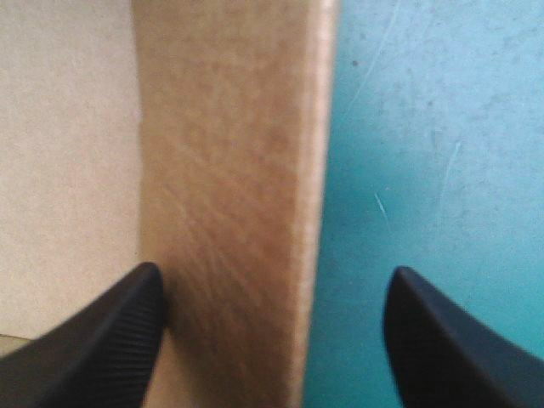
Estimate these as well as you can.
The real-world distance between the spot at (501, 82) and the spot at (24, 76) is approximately 180 mm.
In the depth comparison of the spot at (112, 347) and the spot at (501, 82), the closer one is the spot at (112, 347).
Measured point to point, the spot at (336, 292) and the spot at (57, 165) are 129 mm apart.
